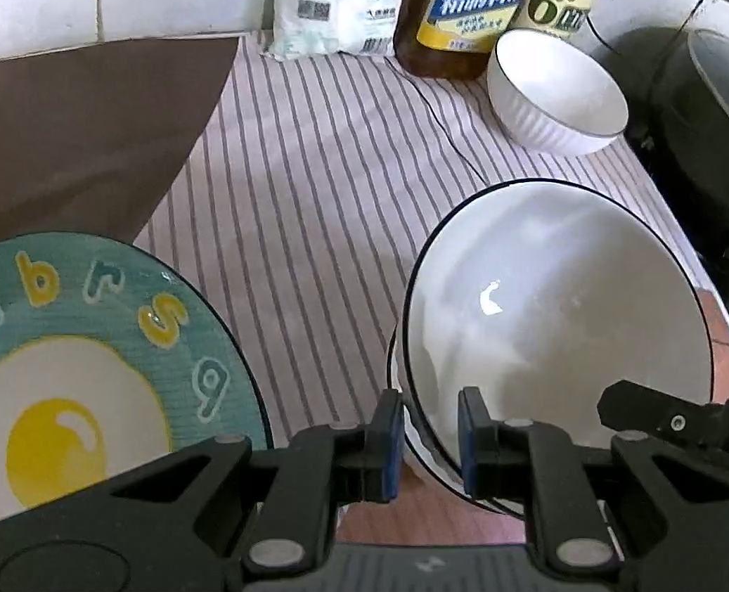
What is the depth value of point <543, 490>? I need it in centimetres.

7.5 cm

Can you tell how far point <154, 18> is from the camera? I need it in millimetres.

338 mm

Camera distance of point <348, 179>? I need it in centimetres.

31.6 cm

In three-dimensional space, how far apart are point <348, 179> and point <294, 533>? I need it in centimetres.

26.9 cm

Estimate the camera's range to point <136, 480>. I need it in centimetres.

8.0 cm

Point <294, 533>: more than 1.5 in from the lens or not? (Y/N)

Y

